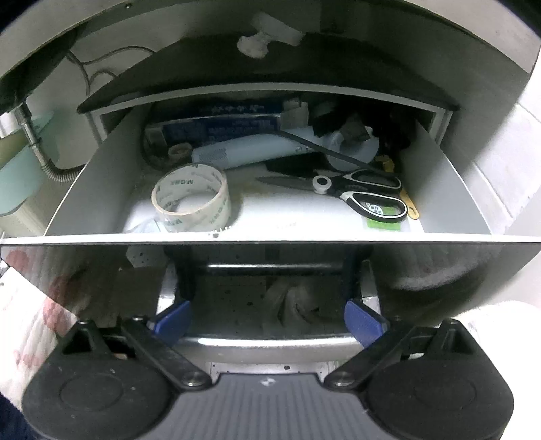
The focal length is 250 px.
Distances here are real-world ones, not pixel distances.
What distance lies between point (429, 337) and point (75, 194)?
29.5cm

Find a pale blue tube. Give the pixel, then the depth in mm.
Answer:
[250,151], 306 mm

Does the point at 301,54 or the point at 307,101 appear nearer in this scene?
the point at 301,54

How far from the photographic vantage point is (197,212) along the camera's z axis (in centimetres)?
24.0

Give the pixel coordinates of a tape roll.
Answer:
(193,203)

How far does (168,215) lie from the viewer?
240 millimetres

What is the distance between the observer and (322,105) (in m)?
0.302

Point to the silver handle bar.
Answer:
(271, 345)

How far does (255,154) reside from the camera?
1.014ft

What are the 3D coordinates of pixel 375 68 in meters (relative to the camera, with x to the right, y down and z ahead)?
(0.139, -0.233, 0.249)

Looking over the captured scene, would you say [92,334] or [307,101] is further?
[307,101]

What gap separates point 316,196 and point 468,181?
0.197 metres

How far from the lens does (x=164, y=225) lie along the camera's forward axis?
10.36 inches

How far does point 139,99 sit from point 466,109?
0.384 metres

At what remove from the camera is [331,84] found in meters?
0.211

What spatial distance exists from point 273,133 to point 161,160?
0.169 m

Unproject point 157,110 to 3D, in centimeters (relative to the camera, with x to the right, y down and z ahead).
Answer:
(-17.6, -21.0, 32.4)

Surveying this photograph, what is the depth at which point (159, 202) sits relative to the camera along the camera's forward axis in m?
0.262

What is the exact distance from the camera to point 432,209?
0.252 meters
